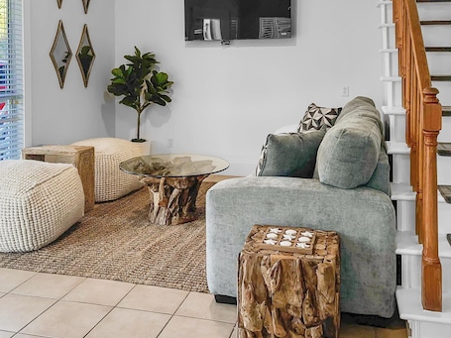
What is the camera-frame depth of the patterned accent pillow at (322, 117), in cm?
517.2
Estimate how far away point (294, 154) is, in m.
3.100
